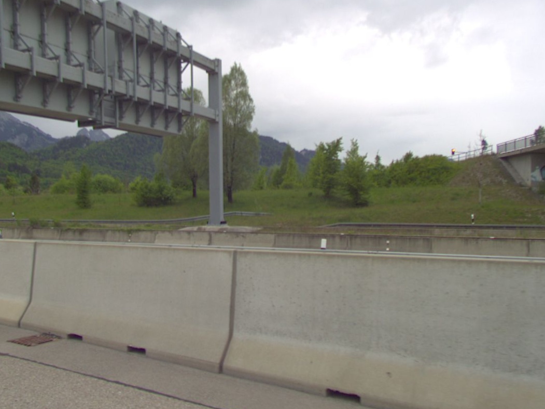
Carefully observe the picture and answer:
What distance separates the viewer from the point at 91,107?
18.8m

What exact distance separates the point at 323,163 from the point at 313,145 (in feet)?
9.13

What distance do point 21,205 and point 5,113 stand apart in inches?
2291

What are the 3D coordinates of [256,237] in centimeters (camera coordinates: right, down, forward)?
(-82, 159, 2537)

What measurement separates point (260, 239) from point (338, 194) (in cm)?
3626

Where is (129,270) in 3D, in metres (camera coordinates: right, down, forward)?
(-1.67, 0.75, 5.87)

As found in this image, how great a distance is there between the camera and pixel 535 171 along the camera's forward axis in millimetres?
58841

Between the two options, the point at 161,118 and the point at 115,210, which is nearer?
the point at 161,118

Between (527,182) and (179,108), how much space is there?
48452mm

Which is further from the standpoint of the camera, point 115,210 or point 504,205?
point 115,210

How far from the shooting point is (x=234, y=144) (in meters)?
54.0

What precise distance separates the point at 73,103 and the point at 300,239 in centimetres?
1187

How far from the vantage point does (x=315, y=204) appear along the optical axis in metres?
56.2

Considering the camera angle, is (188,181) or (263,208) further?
(188,181)

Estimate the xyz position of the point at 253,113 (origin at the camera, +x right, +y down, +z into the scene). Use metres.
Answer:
(-2.08, -9.33, 54.85)

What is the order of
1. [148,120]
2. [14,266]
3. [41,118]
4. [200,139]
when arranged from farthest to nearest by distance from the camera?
[200,139] → [148,120] → [41,118] → [14,266]

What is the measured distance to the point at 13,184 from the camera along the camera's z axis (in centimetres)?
6771

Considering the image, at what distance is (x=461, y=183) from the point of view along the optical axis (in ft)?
202

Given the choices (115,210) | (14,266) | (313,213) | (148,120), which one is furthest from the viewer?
(115,210)

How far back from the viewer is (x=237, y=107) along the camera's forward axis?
178 feet

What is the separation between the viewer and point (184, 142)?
2354 inches

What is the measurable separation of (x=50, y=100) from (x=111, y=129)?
3444 millimetres

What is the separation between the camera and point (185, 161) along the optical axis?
59.7m
